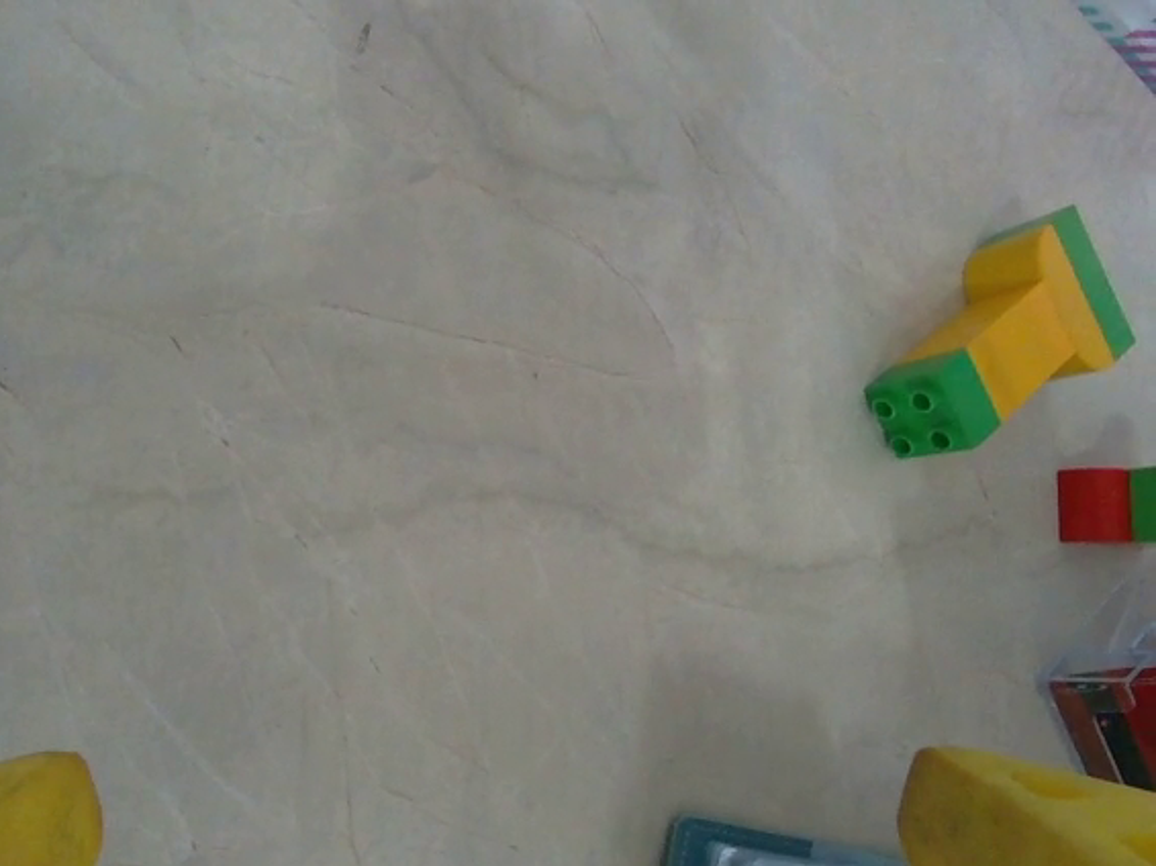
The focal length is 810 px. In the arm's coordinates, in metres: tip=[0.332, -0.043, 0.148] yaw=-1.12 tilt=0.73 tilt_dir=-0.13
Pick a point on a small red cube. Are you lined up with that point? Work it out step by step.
Small red cube: pixel (1089, 505)
Spot straight below the gripper: (275, 690)
Gap right in the image ≈ 0.337 m
Gap up in the image ≈ 0.063 m
Image right, in the arm's axes = (cos(yaw), sin(yaw)) = (cos(-1.12), sin(-1.12)) = (0.436, -0.900)
Image up, in the arm's axes = (-sin(yaw), cos(yaw)) = (0.900, 0.436)
Move = gap right * image right + gap up * image up = 0.337 * (0.436, -0.900) + 0.063 * (0.900, 0.436) = (0.204, -0.276) m
New position = tip + move = (0.332, -0.043) + (0.204, -0.276) = (0.536, -0.319) m
Distance to move = sqrt(0.204^2 + (-0.276)^2) = 0.343 m
Lined up (within 0.02 m)? 0.343 >= 0.02, so no
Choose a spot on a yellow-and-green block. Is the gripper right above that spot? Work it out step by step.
Yellow-and-green block: pixel (1003, 338)
Spot straight below the gripper: (275, 690)
Gap right in the image ≈ 0.252 m
Gap up in the image ≈ 0.119 m
Image right, in the arm's axes = (cos(yaw), sin(yaw)) = (cos(-1.12), sin(-1.12)) = (0.436, -0.900)
Image up, in the arm's axes = (-sin(yaw), cos(yaw)) = (0.900, 0.436)
Move = gap right * image right + gap up * image up = 0.252 * (0.436, -0.900) + 0.119 * (0.900, 0.436) = (0.217, -0.175) m
New position = tip + move = (0.332, -0.043) + (0.217, -0.175) = (0.549, -0.218) m
Distance to move = sqrt(0.217^2 + (-0.175)^2) = 0.279 m
Lined up (within 0.02 m)? 0.279 >= 0.02, so no
